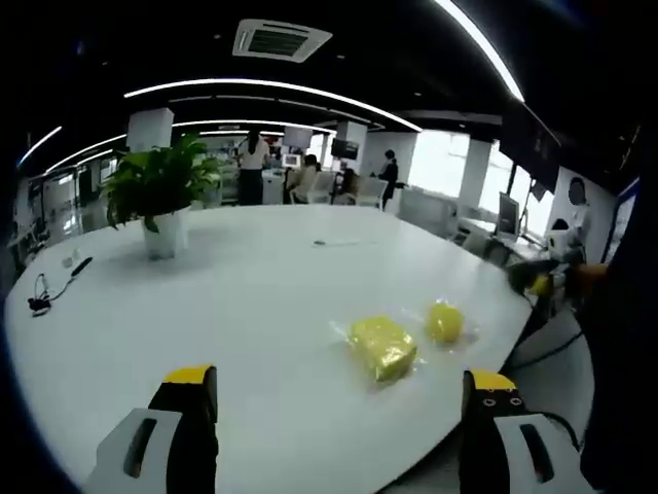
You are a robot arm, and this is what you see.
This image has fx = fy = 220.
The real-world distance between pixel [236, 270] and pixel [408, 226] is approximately 922 mm.
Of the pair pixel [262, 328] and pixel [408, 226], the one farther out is pixel [408, 226].
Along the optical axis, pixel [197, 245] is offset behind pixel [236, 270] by 79 mm.
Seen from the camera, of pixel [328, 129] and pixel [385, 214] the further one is pixel [328, 129].
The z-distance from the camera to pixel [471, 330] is 391 mm.
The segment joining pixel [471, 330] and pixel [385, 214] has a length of 1048 mm.
